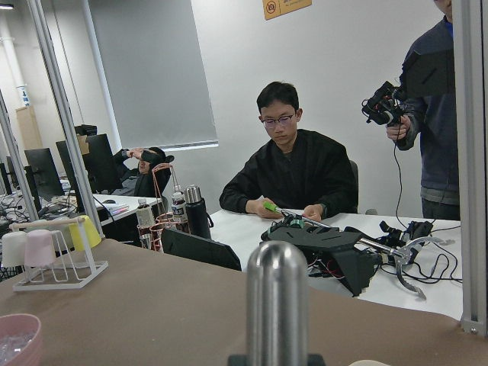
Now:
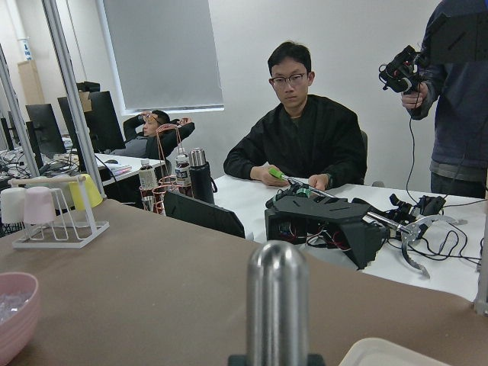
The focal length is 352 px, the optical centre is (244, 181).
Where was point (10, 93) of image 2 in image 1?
[10, 139]
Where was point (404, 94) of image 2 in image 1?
[388, 127]
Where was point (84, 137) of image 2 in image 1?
[82, 180]
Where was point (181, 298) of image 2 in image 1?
[181, 332]
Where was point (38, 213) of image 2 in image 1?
[38, 255]
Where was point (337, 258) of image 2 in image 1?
[332, 287]
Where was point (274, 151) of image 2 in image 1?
[269, 184]
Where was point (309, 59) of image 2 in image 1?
[296, 96]
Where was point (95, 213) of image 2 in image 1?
[94, 253]
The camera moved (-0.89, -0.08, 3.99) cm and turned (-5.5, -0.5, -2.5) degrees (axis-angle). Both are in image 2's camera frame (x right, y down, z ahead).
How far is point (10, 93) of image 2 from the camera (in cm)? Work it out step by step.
In image 1: (10, 139)
Lens distortion: small
Without the rotation = (10, 139) rotated by (5.5, 0.5, 2.5) degrees = (13, 94)
Parallax in x = 13 - 10 = 3 px, too small to triangulate
Depth by eye: about 152.3 cm
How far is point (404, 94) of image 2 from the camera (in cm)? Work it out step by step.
In image 1: (388, 127)
Lens distortion: small
Without the rotation = (388, 127) rotated by (5.5, 0.5, 2.5) degrees = (397, 98)
Parallax in x = 397 - 404 = -7 px, too small to triangulate
Depth by eye: about 127.9 cm
